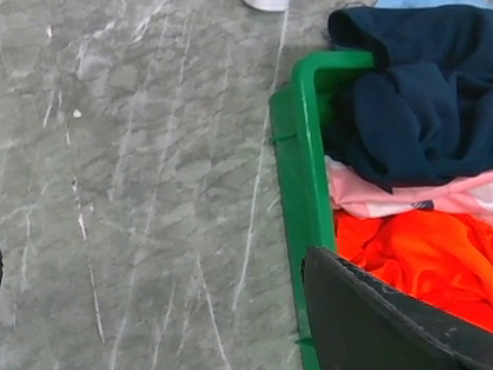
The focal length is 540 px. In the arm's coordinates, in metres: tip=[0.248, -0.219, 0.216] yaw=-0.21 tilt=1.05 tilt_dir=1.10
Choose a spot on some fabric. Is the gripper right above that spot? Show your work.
Fabric: at (467, 84)
Spot straight below the gripper: (28, 252)
Error right in the picture ≈ 0.266 m
Error up in the picture ≈ 0.115 m
Picture right, in the arm's axes = (cos(yaw), sin(yaw)) = (cos(-0.21), sin(-0.21)) = (0.978, -0.208)
Picture up, in the arm's axes = (-sin(yaw), cos(yaw)) = (0.208, 0.978)
Move = error right · picture right + error up · picture up = 0.266 · (0.978, -0.208) + 0.115 · (0.208, 0.978) = (0.284, 0.057) m
Goal = tip + move = (0.248, -0.219) + (0.284, 0.057) = (0.532, -0.162) m
Distance to move = √(0.284² + 0.057²) = 0.290 m
Lined up (within 0.02 m)? 0.290 ≥ 0.02, so no
